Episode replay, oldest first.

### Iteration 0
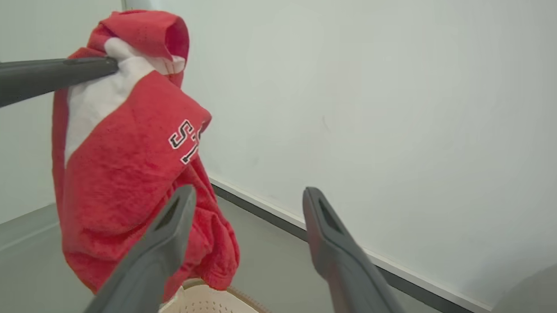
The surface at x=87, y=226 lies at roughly 14.8 cm from the camera.
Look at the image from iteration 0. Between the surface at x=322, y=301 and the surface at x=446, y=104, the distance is 50.0 cm.
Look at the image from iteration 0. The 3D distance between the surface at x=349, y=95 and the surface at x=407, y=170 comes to 20.1 cm.

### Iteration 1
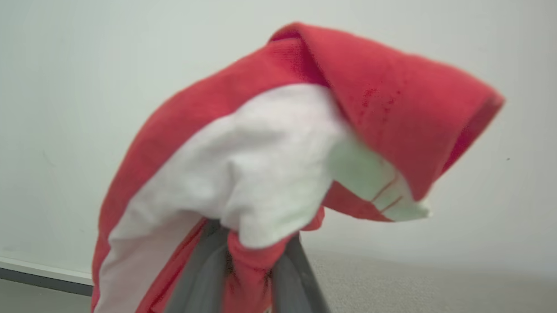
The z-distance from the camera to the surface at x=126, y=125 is 53.0 cm.
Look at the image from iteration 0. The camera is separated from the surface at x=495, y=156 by 50.4 cm.
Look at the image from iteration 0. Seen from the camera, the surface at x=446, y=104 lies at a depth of 52.5 cm.
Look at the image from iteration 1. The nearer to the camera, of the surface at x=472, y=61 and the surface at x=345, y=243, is the surface at x=472, y=61.
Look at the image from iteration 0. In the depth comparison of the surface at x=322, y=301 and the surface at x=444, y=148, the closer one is the surface at x=444, y=148.
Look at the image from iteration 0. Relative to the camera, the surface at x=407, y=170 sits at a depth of 59.8 cm.
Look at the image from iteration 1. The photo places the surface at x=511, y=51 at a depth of 51.4 cm.
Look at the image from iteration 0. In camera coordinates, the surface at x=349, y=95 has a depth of 62.2 cm.
